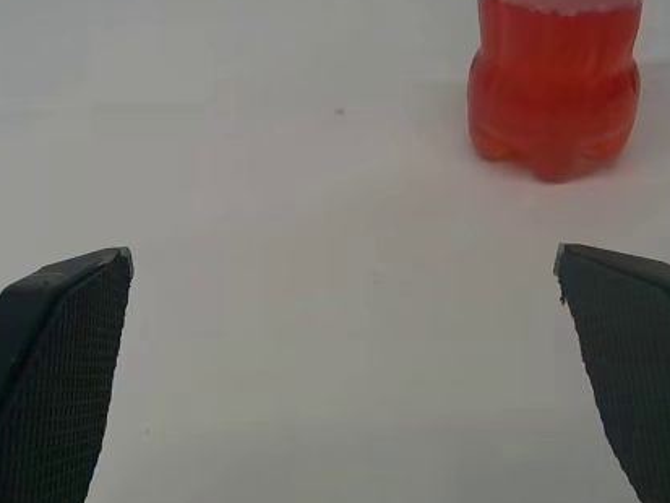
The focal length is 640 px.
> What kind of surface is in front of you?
A plain, whitish flat surface
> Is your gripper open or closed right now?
My gripper is open.
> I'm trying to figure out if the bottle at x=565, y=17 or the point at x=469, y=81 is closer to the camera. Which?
the bottle at x=565, y=17
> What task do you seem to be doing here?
Probably picking up a bottle
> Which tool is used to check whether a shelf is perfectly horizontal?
A spirit level
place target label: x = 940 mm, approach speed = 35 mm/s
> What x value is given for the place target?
The place target's x value is 940 mm.
